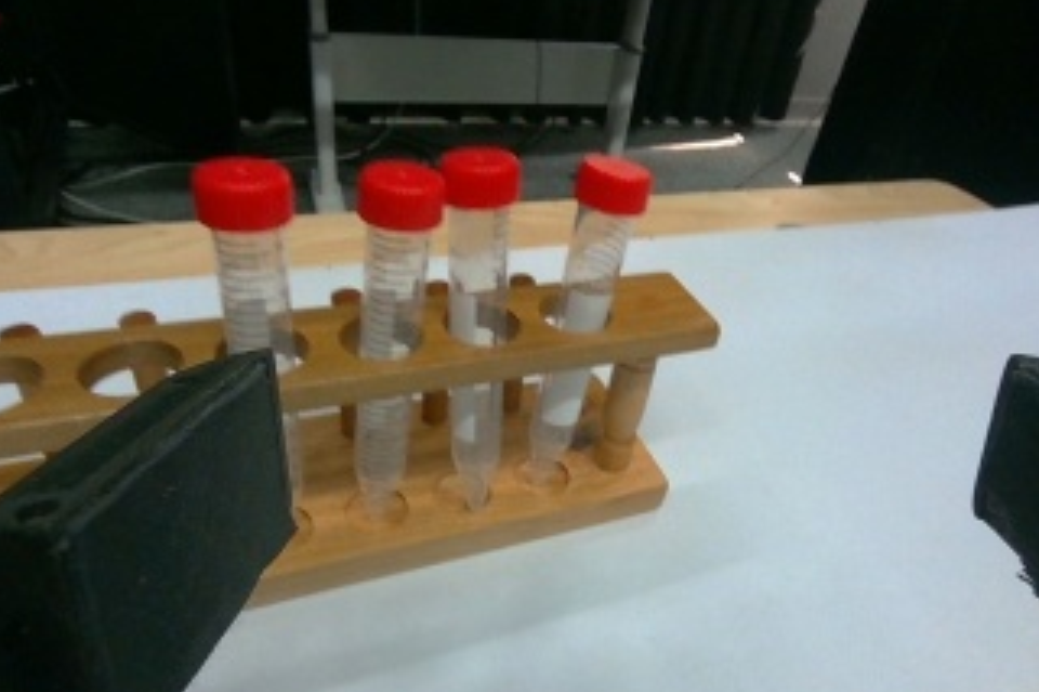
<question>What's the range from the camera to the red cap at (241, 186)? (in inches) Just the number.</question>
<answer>6.0</answer>
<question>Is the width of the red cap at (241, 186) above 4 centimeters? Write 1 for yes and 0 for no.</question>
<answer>0</answer>
